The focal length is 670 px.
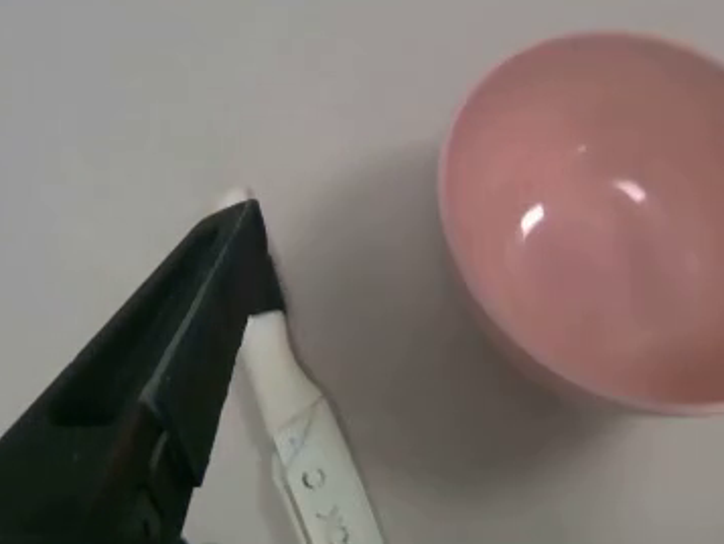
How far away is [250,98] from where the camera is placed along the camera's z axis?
0.326 m

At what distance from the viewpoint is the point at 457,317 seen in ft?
0.904

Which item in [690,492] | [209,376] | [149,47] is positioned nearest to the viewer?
[209,376]

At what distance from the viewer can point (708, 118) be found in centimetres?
24.8

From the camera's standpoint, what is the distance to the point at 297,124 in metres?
0.320

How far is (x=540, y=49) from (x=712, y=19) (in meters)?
0.216

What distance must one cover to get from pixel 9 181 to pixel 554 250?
0.759ft

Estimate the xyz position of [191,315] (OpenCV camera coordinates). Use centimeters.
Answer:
(-2.4, 0.6, 9.9)

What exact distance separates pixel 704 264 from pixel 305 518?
0.182m

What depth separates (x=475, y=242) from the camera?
258mm

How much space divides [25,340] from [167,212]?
7.1cm

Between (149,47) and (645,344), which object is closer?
(645,344)

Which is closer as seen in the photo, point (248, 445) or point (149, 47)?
point (248, 445)

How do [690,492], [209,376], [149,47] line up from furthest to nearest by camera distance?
[149,47], [690,492], [209,376]

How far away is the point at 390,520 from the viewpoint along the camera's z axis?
0.239m

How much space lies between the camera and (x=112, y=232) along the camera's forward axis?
11.36 inches

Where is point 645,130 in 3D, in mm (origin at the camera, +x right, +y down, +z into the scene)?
(119, -59, 265)

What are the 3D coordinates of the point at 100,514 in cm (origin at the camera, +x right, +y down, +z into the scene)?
(-2.7, 2.5, 7.4)

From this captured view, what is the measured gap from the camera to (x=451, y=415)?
0.843 feet

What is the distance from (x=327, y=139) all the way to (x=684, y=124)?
0.525 feet

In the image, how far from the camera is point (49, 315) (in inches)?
10.67

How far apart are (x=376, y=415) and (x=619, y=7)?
289 millimetres

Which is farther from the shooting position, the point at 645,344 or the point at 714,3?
the point at 714,3
